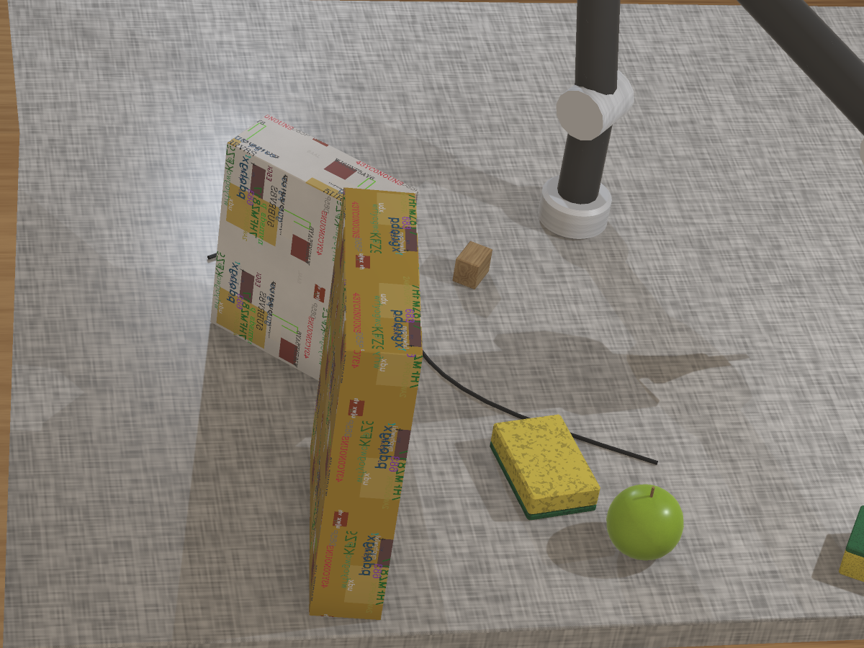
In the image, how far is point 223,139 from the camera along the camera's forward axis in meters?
2.61

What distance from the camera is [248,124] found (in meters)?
2.64

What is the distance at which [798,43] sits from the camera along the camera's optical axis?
85.51 inches

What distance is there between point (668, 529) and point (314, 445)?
0.30 m

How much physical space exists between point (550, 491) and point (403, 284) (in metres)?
0.30

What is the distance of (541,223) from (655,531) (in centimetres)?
47.6

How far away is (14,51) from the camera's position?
2685 millimetres

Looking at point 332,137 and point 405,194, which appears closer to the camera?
point 405,194

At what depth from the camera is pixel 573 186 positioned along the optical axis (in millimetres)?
2532

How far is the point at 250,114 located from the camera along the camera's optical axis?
2651 millimetres

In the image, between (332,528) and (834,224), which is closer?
(332,528)

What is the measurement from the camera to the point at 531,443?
7.476 ft

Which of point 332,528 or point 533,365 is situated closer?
point 332,528

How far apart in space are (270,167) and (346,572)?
37.1cm

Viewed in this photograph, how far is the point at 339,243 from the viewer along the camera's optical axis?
2104mm

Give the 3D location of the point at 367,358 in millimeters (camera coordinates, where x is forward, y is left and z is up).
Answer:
(1956, 47, -26)

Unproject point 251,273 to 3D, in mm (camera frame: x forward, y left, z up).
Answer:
(2330, 158, 45)
